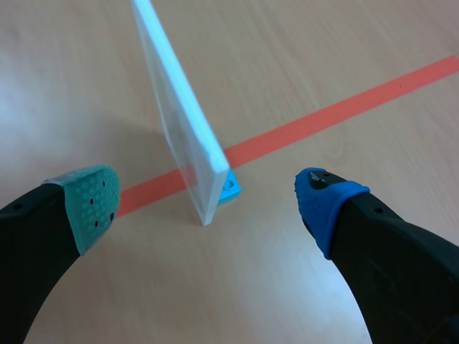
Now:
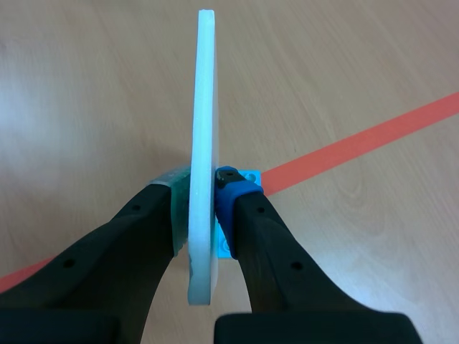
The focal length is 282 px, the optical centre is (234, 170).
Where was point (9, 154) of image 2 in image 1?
[26, 127]
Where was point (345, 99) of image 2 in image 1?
[328, 72]
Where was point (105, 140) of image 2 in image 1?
[110, 113]
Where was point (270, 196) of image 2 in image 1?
[257, 158]
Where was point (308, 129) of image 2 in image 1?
[293, 99]
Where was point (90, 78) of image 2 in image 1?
[95, 59]
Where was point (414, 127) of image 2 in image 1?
[392, 95]
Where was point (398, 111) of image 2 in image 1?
[378, 81]
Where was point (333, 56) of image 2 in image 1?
[318, 34]
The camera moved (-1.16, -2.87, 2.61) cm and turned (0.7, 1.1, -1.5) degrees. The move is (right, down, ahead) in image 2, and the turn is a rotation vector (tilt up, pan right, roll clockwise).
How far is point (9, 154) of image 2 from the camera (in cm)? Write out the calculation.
Match in image 1: (26, 127)
Lens distortion: small
Without the rotation = (26, 127) rotated by (-0.7, -1.1, 1.5) degrees = (19, 124)
Shift in y = 124 - 154 = -30 px
Pixels from centre = 124 - 170 = -46 px
Depth = (focal length * move down - pixels from centre * move ahead) / shift = (282 * (-2.87) - (-46) * 2.61) / (-30) = (-809.34 - (-120.06)) / (-30) = -689.28 / (-30) = 23.0 cm
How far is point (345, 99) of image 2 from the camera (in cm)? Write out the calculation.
Match in image 1: (328, 72)
Lens distortion: small
Without the rotation = (328, 72) rotated by (-0.7, -1.1, 1.5) degrees = (324, 79)
Shift in x = 324 - 345 = -21 px
Pixels from centre = 324 - 234 = 90 px
Depth = (focal length * move right - pixels from centre * move ahead) / shift = (282 * (-1.16) - 90 * 2.61) / (-21) = (-327.12 - 234.9) / (-21) = -562.02 / (-21) = 26.8 cm
